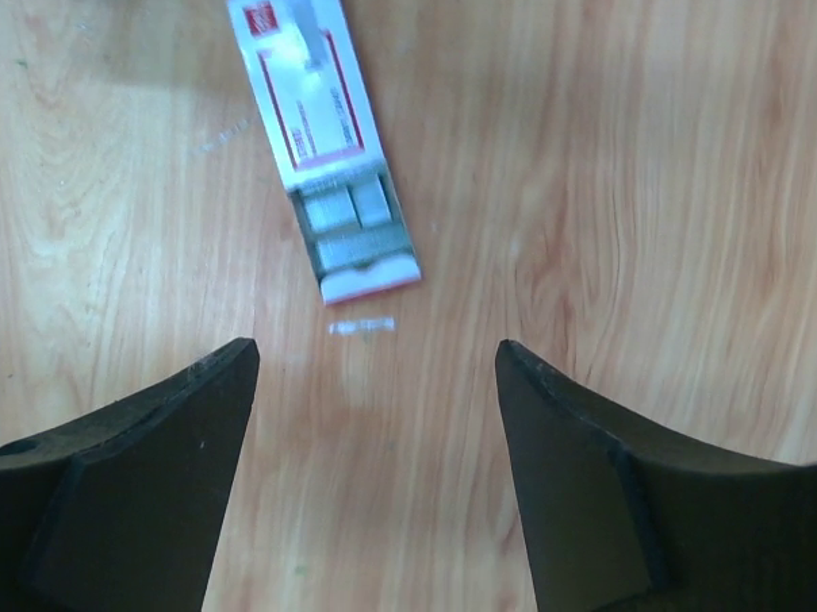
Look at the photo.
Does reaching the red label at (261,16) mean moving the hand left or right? Left
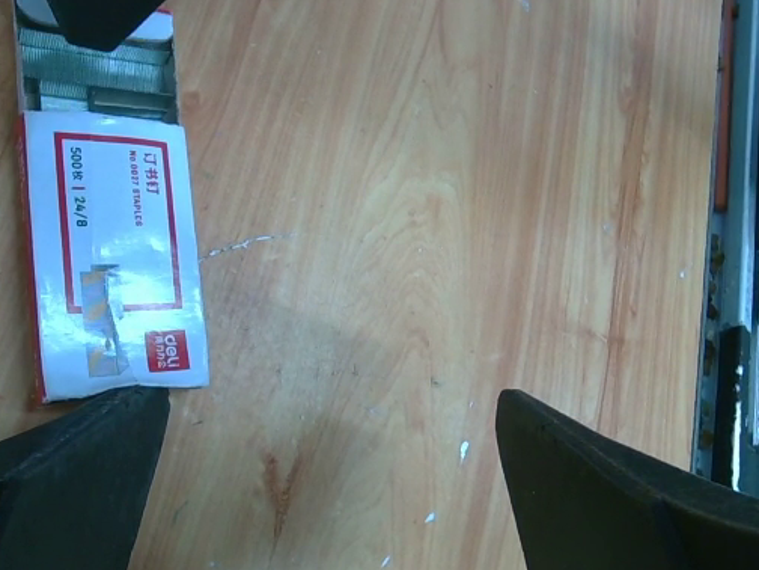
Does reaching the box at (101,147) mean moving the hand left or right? Left
